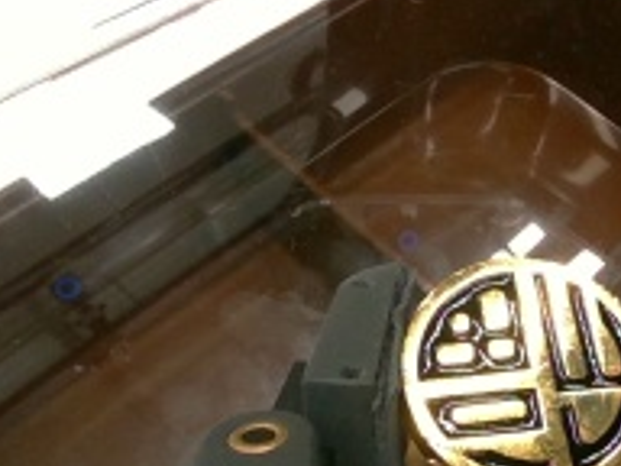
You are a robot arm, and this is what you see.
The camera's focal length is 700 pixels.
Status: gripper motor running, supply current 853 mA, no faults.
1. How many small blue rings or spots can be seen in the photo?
Two
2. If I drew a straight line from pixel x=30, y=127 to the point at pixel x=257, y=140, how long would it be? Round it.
6 cm.
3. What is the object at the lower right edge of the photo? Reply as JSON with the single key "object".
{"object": "round gold disc with a dark pattern"}
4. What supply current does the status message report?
853 mA
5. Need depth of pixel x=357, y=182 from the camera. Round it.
24 cm.
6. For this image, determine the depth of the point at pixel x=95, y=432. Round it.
20 cm.
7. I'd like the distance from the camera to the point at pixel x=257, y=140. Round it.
21 cm.
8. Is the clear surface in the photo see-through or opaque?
See-through
